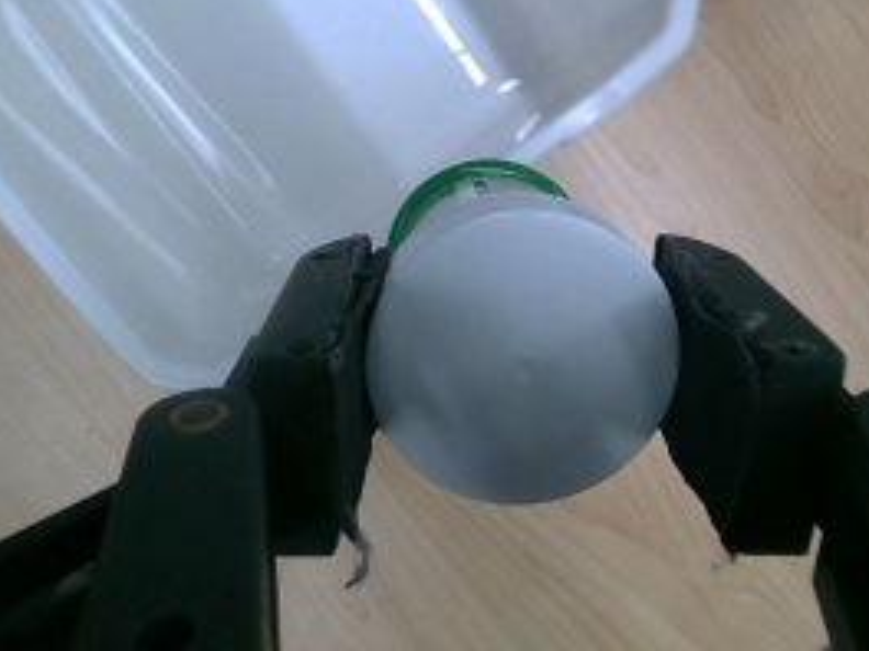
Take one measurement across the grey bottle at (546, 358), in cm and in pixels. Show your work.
Actual size ≈ 3.8 cm
Edge pixels: (384, 293), (665, 406)
Apparent size = √((665 − 384)² + (406 − 293)²) = 303 px
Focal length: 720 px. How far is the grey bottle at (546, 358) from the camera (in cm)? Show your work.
Distance = focal length × actual size ÷ apparent size = 720 × 3.8 ÷ 303 = 9.0 cm
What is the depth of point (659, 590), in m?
0.342
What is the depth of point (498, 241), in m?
0.086
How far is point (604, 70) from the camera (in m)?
0.196
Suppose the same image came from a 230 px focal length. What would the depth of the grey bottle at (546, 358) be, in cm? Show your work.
Distance = focal length × actual size ÷ apparent size = 230 × 3.8 ÷ 303 = 2.9 cm
